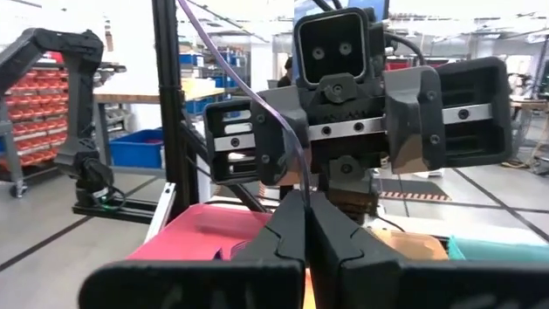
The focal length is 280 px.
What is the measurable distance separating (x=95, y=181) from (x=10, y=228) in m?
2.25

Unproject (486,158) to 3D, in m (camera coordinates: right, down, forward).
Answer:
(0.127, 0.002, 0.167)

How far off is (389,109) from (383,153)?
0.04 meters

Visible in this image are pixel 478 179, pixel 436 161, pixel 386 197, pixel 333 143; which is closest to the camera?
pixel 436 161

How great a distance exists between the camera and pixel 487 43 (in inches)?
178.33

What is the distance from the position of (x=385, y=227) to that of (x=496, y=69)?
503 millimetres

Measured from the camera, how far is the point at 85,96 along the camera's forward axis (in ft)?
2.21

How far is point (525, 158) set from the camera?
145.38 inches

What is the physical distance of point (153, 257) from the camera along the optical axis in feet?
1.53

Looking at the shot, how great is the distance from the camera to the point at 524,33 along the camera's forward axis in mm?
4354

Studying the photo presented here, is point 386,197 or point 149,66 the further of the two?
point 149,66

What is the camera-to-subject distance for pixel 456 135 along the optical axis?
0.578 ft

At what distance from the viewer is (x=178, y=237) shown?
0.54 m

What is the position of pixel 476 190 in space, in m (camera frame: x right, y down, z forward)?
(2.150, 0.385, 2.955)

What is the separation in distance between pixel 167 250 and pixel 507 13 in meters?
5.89

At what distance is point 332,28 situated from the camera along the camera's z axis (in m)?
0.19

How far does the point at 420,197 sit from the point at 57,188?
12.091ft

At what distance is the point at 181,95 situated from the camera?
1.814ft

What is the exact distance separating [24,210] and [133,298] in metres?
3.24

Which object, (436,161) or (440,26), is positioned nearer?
(436,161)

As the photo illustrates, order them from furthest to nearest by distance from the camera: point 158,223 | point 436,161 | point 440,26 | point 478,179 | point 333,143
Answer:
1. point 440,26
2. point 478,179
3. point 158,223
4. point 333,143
5. point 436,161

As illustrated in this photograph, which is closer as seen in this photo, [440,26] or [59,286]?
[59,286]

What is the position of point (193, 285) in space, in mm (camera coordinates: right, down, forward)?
(-10, 16, 34)
